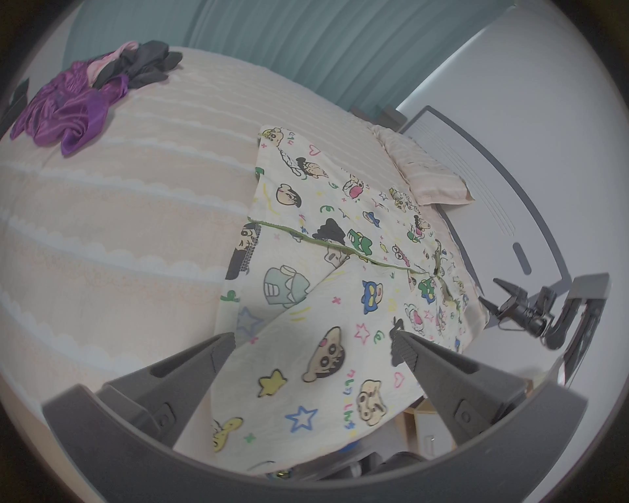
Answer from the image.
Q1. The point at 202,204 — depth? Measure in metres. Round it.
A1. about 0.15 m

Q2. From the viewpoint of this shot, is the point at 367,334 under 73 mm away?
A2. nope

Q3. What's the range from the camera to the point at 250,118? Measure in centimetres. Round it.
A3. about 27 cm

